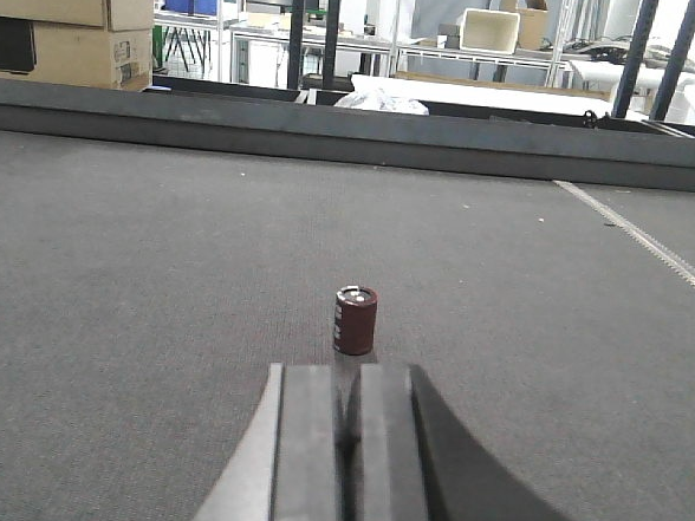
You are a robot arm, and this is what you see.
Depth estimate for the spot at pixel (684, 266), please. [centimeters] Roughly 64.6 centimeters.
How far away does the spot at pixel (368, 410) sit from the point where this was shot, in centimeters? 9.7 centimeters.
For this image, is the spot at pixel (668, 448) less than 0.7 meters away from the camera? Yep
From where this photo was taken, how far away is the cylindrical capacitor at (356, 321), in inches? I'd estimate 16.1 inches.
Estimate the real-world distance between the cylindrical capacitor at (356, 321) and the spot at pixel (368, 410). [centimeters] Somewhere around 31.3 centimeters.
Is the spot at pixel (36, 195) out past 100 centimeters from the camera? Nope
